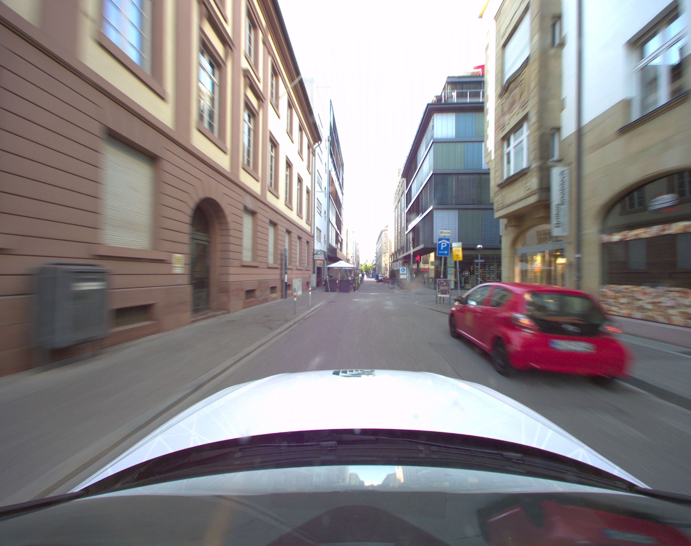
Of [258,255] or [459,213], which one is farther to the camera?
[459,213]

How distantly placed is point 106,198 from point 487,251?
26.0m

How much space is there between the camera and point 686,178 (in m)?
6.09

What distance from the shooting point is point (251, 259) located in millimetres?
11360

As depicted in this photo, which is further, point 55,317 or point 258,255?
point 258,255

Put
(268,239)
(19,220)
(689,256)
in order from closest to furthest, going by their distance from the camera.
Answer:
(19,220) → (689,256) → (268,239)

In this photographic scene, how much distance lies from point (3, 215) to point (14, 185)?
44 centimetres

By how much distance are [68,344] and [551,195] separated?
12.0m

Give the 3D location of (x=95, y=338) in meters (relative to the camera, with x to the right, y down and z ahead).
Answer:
(-3.97, 1.02, 4.02)

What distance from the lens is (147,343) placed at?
17.0 feet

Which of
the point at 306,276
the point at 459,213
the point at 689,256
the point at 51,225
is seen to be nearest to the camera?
the point at 51,225

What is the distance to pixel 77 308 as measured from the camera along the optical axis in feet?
12.5

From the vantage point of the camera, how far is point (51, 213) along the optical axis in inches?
155

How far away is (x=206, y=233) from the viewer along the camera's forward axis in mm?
9385

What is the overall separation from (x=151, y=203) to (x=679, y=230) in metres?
11.7

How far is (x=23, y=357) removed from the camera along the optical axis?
3.58 meters

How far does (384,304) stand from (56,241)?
11.1 m

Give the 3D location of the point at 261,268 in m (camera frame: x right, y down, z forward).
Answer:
(-4.11, -0.15, 11.92)

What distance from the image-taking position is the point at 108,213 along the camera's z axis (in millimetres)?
4958

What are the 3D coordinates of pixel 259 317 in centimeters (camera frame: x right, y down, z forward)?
(-302, 151, 864)

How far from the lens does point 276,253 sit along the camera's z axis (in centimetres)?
1415

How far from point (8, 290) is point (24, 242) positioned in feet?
2.22

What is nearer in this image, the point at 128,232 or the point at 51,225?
the point at 51,225
